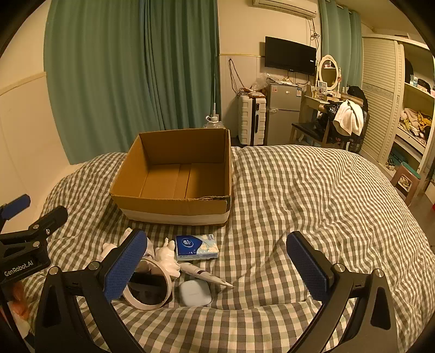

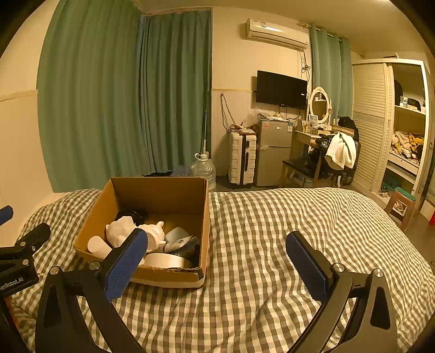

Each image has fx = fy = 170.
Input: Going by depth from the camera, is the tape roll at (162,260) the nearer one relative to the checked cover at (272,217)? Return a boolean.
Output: True
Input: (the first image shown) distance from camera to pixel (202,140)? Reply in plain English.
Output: The distance between the lens and pixel (202,140) is 0.385 meters.
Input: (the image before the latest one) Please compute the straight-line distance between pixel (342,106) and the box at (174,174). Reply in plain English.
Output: The vector from pixel (342,106) to the box at (174,174) has a length of 1.085 meters.
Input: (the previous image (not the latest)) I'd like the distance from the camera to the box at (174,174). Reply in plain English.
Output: The box at (174,174) is at a depth of 0.417 meters.
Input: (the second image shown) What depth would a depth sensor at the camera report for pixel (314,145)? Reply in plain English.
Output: Pixel (314,145) is at a depth of 1.251 meters.
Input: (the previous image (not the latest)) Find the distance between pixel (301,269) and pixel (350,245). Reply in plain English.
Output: As the crow flies, pixel (301,269) to pixel (350,245) is 0.288 meters.
